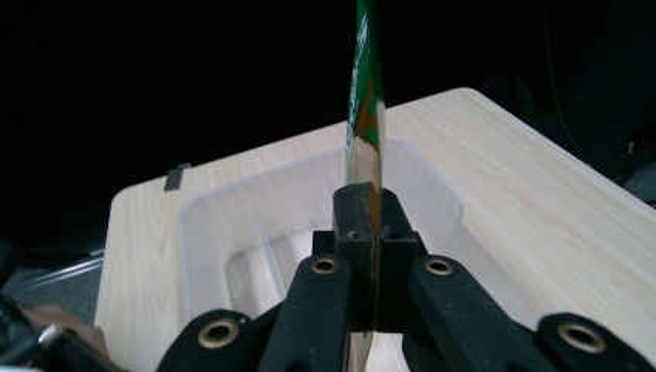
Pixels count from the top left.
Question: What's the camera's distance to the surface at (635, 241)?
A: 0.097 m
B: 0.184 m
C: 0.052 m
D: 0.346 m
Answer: D

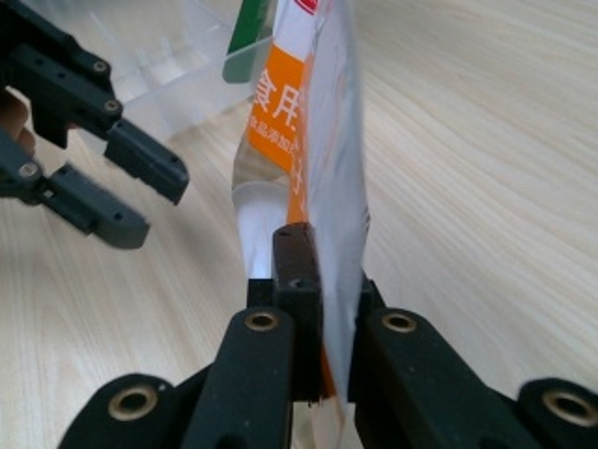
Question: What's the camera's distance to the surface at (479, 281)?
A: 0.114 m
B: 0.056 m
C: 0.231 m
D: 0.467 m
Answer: C

